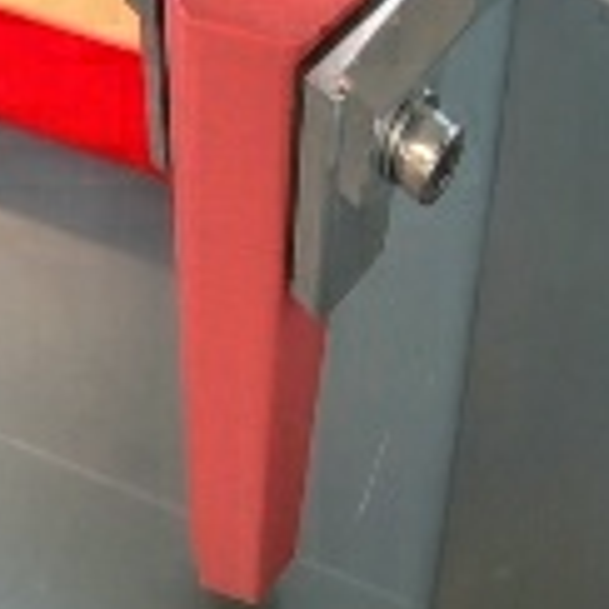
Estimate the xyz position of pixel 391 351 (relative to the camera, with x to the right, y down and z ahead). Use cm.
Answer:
(3.2, 1.4, 30.0)

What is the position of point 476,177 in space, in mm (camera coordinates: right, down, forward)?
(73, -41, 346)

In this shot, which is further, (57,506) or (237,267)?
(57,506)

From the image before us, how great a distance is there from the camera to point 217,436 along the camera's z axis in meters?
0.189

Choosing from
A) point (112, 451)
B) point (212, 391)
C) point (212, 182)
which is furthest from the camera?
point (112, 451)

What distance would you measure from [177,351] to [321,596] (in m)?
0.086

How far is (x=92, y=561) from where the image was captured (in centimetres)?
24.9

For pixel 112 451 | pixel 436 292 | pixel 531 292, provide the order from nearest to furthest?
1. pixel 112 451
2. pixel 531 292
3. pixel 436 292

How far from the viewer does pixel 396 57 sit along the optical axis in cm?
11.5

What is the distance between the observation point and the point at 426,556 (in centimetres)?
26.5

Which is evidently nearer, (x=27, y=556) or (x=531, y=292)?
(x=27, y=556)

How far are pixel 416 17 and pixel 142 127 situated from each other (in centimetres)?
21.7

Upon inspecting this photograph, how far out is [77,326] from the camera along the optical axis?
0.947 feet

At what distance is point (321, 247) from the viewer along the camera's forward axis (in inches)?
5.51

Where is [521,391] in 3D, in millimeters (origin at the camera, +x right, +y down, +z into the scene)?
(72, 22, 267)

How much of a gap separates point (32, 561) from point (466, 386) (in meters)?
0.163

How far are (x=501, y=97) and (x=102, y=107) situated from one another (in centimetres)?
18.2

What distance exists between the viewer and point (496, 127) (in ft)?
1.184

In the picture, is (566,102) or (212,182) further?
(566,102)

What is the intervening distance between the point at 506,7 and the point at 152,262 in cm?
21.0

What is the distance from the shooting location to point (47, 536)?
25.1 centimetres

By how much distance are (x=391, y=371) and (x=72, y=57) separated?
153 millimetres

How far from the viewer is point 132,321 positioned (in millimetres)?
293
